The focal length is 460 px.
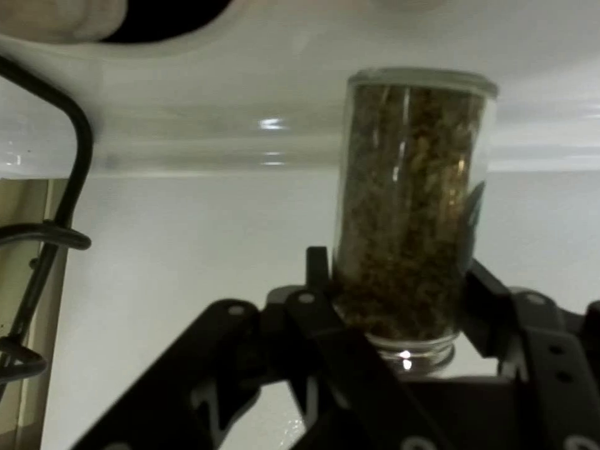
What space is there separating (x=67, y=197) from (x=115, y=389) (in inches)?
5.74

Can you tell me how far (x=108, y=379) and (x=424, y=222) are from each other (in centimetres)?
25.7

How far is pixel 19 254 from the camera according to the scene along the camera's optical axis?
1.145 feet

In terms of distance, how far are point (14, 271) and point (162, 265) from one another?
13.7 cm

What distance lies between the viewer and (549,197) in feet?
0.81

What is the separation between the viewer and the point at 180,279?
0.960 ft

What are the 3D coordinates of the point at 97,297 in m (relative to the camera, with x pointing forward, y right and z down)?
(0.306, -0.135, 0.048)

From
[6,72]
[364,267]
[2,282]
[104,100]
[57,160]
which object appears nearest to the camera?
[364,267]

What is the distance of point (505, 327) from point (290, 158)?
12.6cm

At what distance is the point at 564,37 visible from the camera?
0.14 metres

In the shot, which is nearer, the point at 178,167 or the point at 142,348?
the point at 178,167

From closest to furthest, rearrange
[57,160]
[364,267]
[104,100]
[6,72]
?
[364,267], [6,72], [104,100], [57,160]

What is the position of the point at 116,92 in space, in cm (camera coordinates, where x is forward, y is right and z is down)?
(19.6, -7.8, -5.7)

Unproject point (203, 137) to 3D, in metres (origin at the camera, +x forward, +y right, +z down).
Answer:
(0.209, -0.044, -0.040)

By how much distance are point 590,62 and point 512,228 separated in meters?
0.12

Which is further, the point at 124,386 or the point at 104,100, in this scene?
the point at 124,386

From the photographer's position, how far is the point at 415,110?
123mm

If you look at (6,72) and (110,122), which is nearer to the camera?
(6,72)

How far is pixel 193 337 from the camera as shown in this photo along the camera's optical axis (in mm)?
106

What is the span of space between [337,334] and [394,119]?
0.06m

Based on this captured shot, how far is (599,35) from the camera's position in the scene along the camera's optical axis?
5.41 inches

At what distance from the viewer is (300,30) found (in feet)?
0.48

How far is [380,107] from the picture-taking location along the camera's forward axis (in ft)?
0.42
